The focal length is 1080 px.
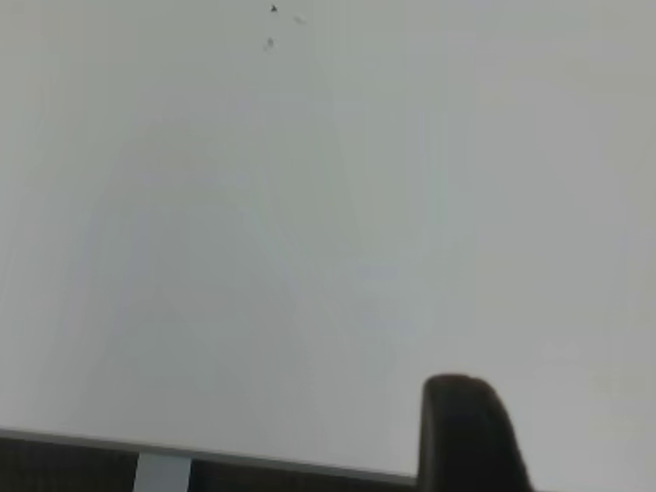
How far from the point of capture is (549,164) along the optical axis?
0.540m

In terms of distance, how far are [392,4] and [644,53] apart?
0.132m

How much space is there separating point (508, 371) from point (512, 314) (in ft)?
0.090

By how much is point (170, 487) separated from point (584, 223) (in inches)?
38.05

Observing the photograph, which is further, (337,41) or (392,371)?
(337,41)

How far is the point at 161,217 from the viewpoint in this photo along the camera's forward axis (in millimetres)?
517

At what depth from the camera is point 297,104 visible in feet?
1.796

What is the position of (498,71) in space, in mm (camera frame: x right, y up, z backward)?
(87, 90, -561)

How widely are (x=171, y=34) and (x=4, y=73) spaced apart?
89 millimetres

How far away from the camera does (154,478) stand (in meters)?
1.385

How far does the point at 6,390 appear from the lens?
477 mm

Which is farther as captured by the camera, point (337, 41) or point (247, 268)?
point (337, 41)

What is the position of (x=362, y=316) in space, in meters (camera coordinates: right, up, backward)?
(0.016, -0.033, -0.501)

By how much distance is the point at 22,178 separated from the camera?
20.55 inches

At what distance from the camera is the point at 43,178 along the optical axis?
1.714 feet

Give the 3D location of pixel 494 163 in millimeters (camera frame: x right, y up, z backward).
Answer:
(82, 41, -539)

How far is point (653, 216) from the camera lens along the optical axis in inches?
20.91

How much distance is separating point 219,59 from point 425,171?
12.3 cm

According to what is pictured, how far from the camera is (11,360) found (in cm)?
48.3

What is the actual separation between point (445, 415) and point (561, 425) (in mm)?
384

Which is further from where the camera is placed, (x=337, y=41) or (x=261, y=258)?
(x=337, y=41)
